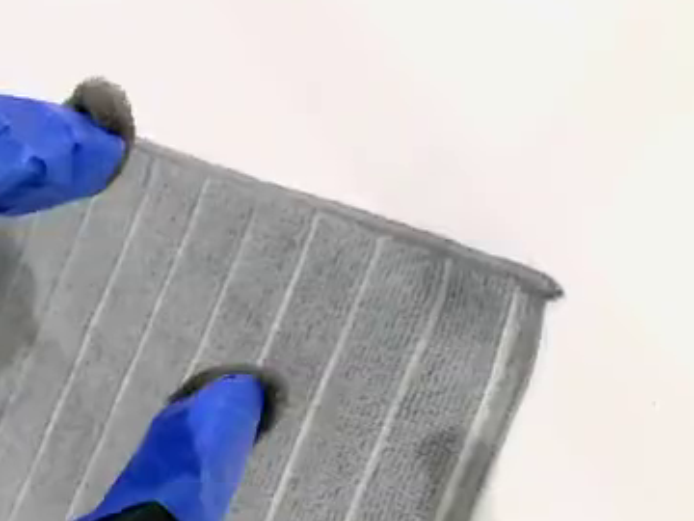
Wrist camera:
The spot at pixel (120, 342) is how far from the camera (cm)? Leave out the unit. 30.5
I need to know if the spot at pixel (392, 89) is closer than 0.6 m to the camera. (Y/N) Y.
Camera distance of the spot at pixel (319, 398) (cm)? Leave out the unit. 26.1
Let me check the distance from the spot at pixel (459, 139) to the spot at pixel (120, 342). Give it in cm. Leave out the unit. 13.8
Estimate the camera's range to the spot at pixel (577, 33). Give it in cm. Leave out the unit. 24.7
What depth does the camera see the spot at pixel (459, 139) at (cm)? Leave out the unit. 25.8
